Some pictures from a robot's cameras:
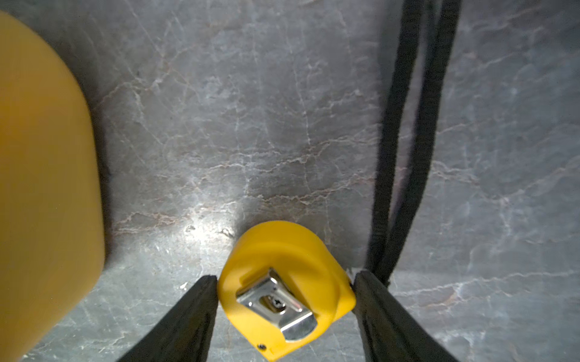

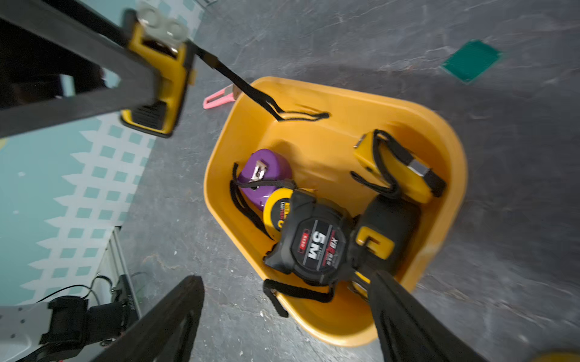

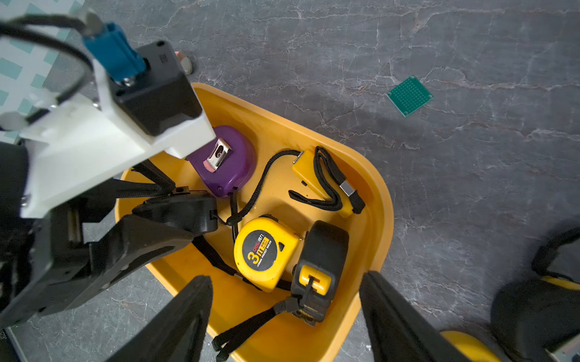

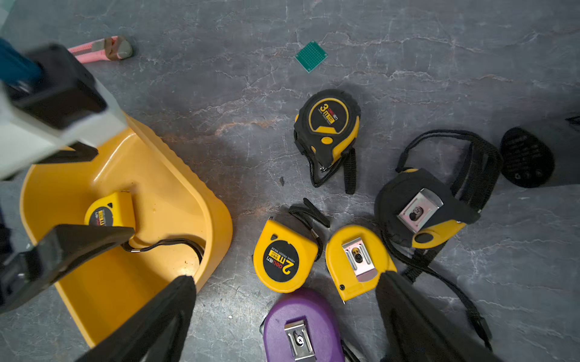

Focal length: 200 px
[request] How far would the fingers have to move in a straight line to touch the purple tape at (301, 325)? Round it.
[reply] Around 11 centimeters
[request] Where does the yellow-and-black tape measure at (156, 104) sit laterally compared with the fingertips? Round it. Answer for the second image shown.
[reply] Left 8 centimeters
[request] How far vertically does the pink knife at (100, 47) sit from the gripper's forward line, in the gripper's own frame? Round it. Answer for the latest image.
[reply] Up 11 centimeters
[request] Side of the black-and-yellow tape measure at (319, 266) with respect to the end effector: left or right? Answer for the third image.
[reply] Right
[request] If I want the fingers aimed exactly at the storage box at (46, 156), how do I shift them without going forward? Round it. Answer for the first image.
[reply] Left 9 centimeters, then up 6 centimeters
